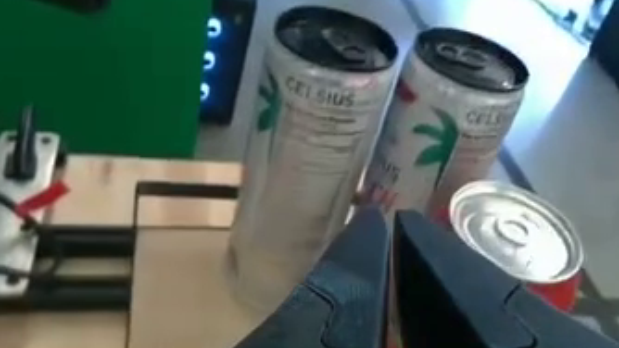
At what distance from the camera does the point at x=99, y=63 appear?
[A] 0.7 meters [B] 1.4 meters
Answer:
B
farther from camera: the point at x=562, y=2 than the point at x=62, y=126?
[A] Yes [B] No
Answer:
A
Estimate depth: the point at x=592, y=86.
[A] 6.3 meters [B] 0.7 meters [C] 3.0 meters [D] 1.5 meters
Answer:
C
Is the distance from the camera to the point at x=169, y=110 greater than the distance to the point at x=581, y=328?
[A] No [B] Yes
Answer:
B
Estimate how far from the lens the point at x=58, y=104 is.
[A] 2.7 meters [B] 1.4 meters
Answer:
B
